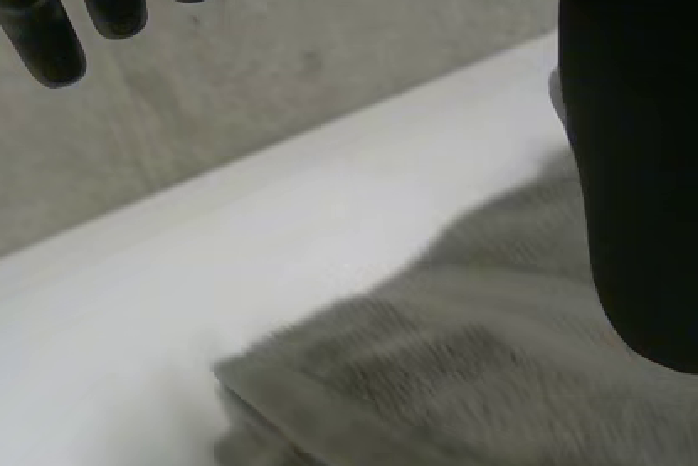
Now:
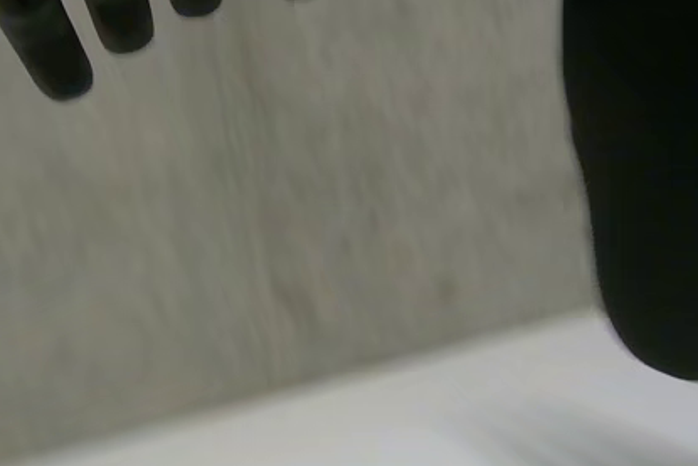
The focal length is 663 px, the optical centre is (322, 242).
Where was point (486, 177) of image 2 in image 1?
out of view
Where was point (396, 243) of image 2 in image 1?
[251, 17]
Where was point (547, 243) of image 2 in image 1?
[410, 2]
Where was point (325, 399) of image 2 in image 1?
[203, 186]
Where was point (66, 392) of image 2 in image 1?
out of view
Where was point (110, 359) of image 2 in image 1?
out of view
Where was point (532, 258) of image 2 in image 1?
[396, 20]
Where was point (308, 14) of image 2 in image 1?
out of view
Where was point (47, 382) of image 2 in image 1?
out of view
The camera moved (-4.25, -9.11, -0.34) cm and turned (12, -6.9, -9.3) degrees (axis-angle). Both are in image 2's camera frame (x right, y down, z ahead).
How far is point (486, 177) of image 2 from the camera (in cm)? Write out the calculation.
In image 1: out of view, so can't triangulate
Depth by eye ≈ 76.7 cm
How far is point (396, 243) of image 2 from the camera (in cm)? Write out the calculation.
In image 1: (251, 17)
Lens distortion: small
Corrected for the turn = (251, 17) rotated by (-12, 6.9, 9.3) degrees = (357, 162)
Parallax in y = 162 − 243 = -81 px
Pixels from centre = 162 − 242 = -80 px
Depth = (focal length × move down − pixels from centre × move ahead) / parallax = (663 × (-9.11) − (-80) × (-0.34)) / (-81) = (-6039.93 − 27.2) / (-81) = -6067.13 / (-81) = 74.9 cm
